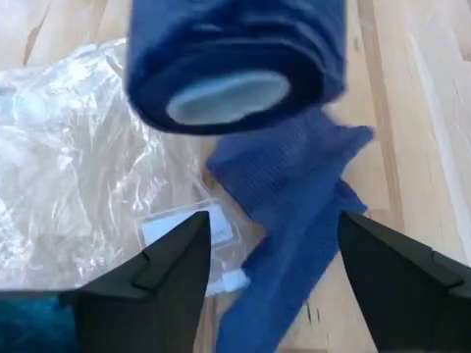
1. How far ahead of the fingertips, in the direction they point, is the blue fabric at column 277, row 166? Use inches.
About 4.0 inches
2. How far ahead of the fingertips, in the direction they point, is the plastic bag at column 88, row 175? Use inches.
About 3.6 inches
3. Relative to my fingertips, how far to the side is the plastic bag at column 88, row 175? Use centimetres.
Left 11.0 centimetres
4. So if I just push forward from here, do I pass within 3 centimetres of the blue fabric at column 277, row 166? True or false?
True
